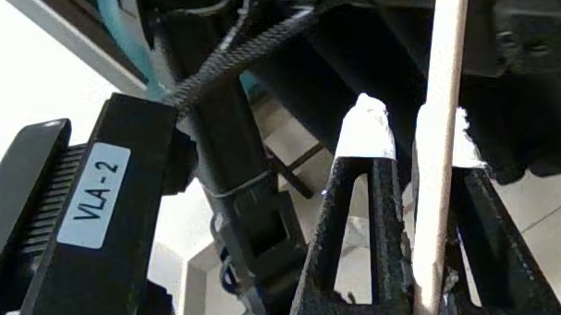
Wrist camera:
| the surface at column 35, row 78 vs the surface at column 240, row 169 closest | surface at column 240, row 169 |
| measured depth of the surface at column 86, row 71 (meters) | 1.43 |
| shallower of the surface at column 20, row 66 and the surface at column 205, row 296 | surface at column 20, row 66 |
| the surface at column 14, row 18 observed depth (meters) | 1.35 |
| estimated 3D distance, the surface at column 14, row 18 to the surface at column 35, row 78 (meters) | 0.14 |
